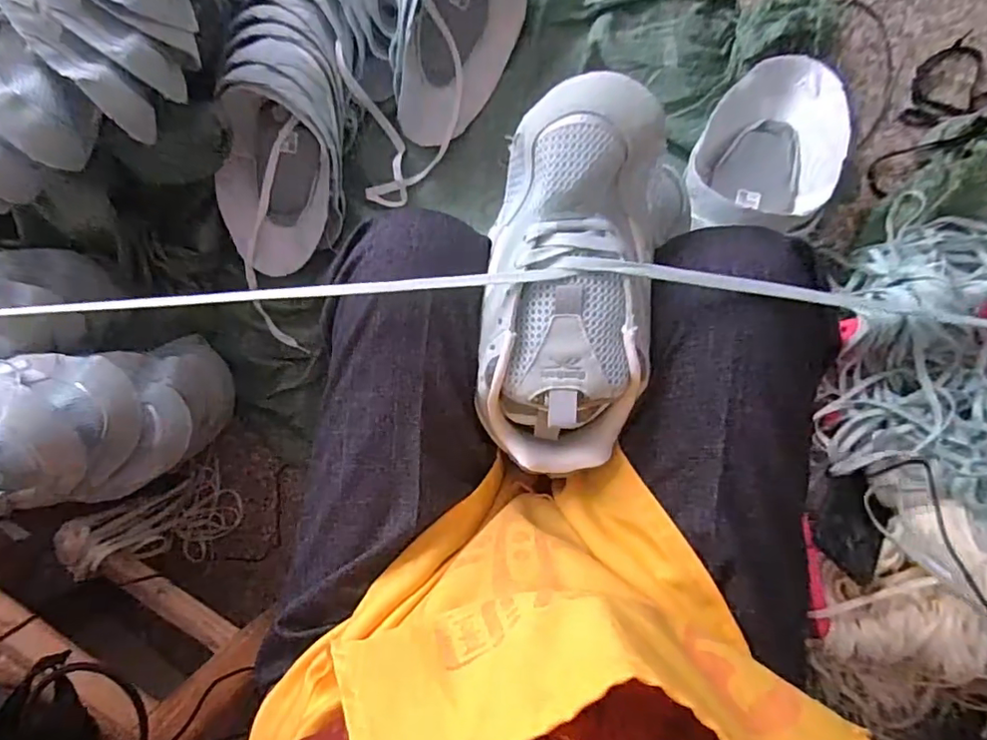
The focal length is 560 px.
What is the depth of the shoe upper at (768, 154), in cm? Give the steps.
Edge pixels: (784, 55), (784, 233)
Physical span ≈ 20.1 cm
Span in the image = 233 - 55 = 178 px
Depth = focal length * physical span / span in the image = 560 * 20.1 / 178 = 63.2 cm
